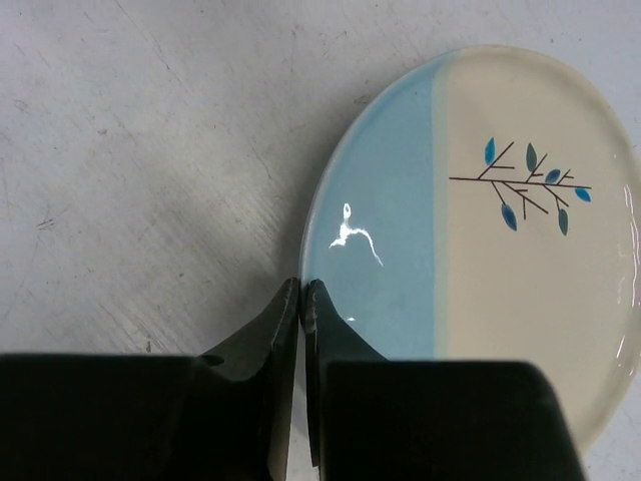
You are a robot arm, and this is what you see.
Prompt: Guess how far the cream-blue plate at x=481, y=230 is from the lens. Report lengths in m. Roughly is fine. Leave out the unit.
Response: 0.19

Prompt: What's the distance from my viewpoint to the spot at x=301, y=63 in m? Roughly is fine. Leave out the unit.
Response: 0.19

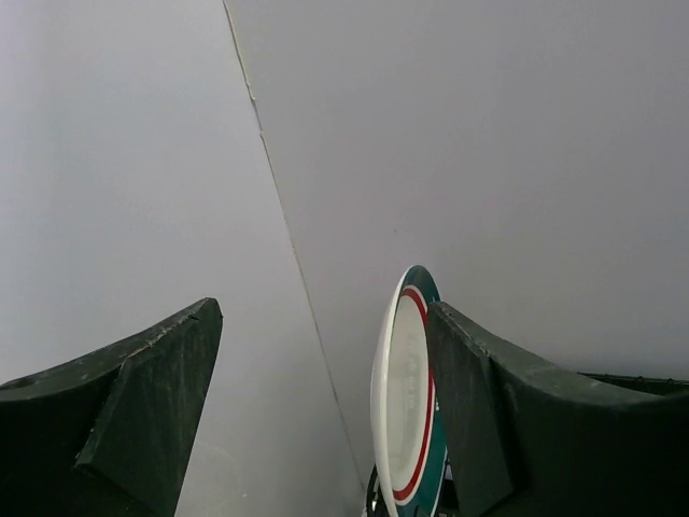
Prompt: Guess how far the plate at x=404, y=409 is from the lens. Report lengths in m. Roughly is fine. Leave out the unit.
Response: 0.35

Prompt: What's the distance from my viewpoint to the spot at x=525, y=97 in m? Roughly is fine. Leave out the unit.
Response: 0.31

